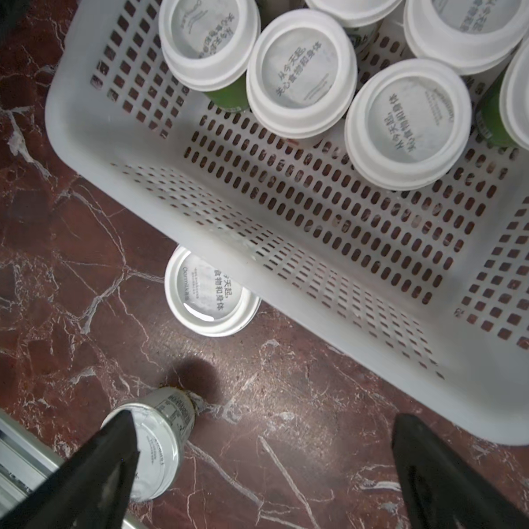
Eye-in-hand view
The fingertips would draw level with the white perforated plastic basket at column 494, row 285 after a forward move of 123 mm.
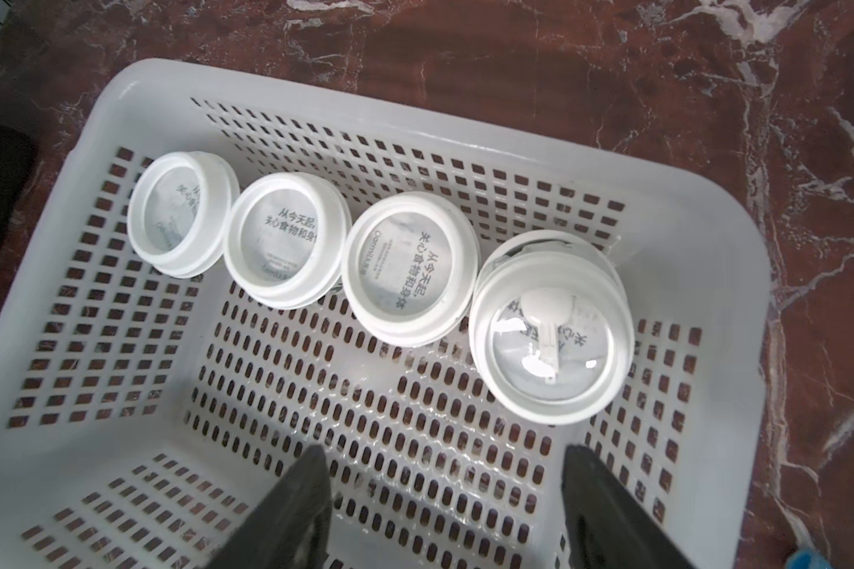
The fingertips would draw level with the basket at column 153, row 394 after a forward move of 146 mm.
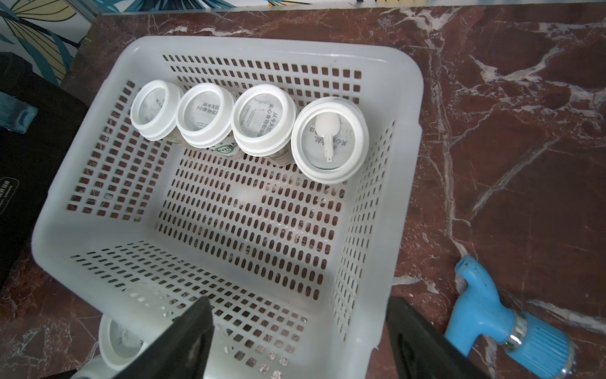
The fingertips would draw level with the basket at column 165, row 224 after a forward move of 190 mm.
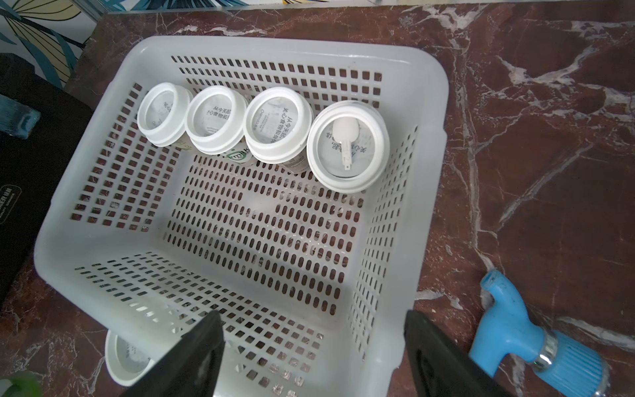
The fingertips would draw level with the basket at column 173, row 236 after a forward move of 188 mm.
